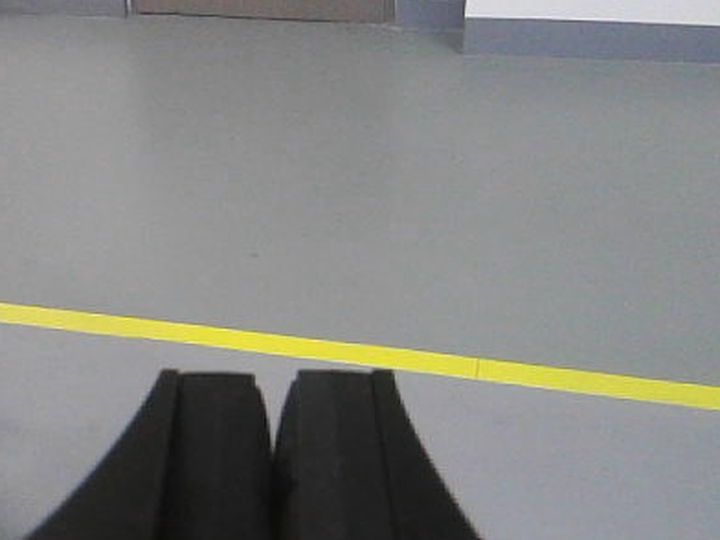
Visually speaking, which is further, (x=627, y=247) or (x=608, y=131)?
(x=608, y=131)

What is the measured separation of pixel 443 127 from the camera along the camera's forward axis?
2264 millimetres

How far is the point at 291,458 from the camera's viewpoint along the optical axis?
4.12 inches

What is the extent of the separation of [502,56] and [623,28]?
0.333 meters

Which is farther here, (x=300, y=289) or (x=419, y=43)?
(x=419, y=43)

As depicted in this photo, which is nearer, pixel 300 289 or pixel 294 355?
pixel 294 355

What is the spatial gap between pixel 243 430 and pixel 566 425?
1.340 m

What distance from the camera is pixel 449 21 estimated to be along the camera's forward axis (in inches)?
113.22

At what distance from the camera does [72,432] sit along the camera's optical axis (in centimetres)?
137.4

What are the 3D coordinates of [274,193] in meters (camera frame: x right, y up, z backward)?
(-0.188, 0.169, -1.991)

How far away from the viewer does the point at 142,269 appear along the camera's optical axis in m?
1.746

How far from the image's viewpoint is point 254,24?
2958 mm

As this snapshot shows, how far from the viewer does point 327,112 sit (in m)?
2.353

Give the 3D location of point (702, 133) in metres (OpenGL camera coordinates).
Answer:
(0.802, 0.326, -2.210)

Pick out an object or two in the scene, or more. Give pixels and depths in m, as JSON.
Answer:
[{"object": "grey floor", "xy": [487, 206], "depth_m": 1.934}]

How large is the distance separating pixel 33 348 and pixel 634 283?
1072mm

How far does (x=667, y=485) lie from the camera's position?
130.5 centimetres

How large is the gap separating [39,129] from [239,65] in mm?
645
